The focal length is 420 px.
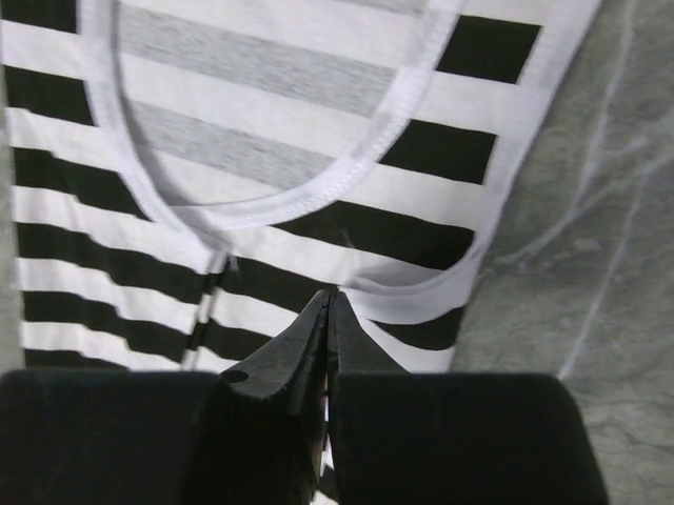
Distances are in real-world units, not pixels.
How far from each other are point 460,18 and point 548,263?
0.324ft

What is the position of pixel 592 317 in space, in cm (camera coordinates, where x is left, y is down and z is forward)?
(-10.0, 2.7, 16.6)

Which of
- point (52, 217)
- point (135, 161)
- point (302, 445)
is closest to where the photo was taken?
point (302, 445)

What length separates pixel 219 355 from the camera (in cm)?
21.9

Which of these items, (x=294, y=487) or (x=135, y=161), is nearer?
(x=294, y=487)

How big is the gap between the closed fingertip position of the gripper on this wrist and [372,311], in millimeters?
38

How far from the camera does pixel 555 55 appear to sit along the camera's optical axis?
0.144m

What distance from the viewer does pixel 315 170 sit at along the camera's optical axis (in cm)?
17.8

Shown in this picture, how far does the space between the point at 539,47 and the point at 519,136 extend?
30 millimetres

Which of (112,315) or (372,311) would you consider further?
(112,315)

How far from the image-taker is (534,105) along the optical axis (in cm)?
15.0

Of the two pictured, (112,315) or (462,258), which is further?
(112,315)

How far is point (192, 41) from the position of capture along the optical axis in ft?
0.573

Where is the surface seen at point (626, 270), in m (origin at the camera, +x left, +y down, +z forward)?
(-0.108, 0.008, 0.158)

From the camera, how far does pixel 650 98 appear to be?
0.461 ft

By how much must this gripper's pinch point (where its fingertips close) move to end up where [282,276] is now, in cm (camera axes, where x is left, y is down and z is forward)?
(2.4, -0.6, 4.6)

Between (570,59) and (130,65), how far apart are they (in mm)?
182

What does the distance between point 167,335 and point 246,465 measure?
0.199m

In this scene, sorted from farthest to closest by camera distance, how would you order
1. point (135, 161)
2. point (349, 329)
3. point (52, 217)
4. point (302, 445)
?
point (52, 217) → point (135, 161) → point (349, 329) → point (302, 445)

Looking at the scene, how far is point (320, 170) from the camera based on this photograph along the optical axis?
17.7 centimetres

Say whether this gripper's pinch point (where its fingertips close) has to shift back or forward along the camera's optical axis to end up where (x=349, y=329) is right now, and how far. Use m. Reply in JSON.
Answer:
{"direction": "back", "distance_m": 0.045}

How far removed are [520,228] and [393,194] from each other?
0.172 feet

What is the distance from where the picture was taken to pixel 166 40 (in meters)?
0.177

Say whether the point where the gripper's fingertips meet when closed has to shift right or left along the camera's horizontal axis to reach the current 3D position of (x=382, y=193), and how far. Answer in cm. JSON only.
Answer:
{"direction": "right", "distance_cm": 2.1}

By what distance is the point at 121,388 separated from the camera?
0.033 metres

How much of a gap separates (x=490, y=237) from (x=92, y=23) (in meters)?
0.197

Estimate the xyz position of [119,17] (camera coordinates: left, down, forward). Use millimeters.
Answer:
(99, -103, 180)
